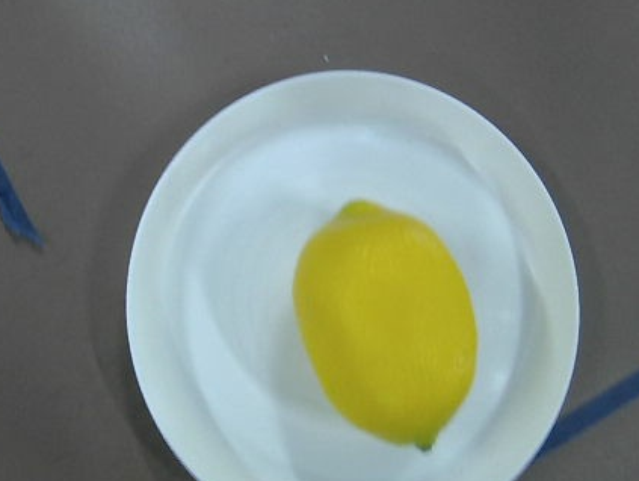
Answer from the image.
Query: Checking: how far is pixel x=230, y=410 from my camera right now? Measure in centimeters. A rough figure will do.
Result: Maybe 28 cm.
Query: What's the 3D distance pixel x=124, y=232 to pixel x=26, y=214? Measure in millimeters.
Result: roughly 40 mm
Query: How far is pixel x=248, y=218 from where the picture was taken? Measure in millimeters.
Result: 295 mm, roughly.
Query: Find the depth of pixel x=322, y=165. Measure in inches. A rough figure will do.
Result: Roughly 12 in from the viewpoint.
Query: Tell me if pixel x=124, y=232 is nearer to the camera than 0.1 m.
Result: No
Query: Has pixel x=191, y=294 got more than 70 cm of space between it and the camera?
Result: No
